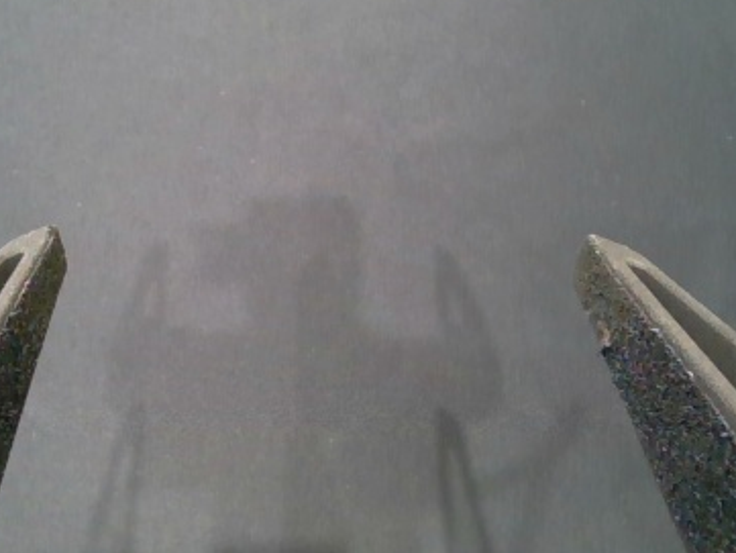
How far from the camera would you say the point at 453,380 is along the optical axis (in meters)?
0.238

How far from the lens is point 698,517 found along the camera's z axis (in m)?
0.097

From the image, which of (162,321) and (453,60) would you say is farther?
(453,60)

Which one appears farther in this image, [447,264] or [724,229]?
[724,229]

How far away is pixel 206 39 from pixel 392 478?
0.635 ft

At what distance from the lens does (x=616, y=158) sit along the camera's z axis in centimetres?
28.2

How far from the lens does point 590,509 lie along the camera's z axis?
0.229 meters

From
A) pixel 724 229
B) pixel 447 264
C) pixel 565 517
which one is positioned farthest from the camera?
pixel 724 229

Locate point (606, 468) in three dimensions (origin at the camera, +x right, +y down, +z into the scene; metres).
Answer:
(0.078, 0.064, 0.235)

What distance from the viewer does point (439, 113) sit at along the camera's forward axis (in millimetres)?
279

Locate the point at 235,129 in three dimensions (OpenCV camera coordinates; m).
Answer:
(-0.054, -0.060, 0.263)

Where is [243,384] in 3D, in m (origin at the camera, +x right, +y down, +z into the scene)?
(-0.044, 0.038, 0.227)

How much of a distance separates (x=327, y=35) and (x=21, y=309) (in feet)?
0.729

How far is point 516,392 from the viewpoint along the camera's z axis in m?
0.240

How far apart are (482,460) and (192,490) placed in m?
0.097

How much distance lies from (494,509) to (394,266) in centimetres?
8.9

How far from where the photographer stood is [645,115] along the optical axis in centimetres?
29.2

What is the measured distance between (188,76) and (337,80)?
0.063 m

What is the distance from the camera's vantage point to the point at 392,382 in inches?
9.24

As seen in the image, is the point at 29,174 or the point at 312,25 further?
the point at 312,25

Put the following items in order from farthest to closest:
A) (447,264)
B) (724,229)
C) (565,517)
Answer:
(724,229) → (447,264) → (565,517)

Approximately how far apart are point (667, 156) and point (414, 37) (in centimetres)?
11.3

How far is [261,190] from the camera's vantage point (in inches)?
10.03
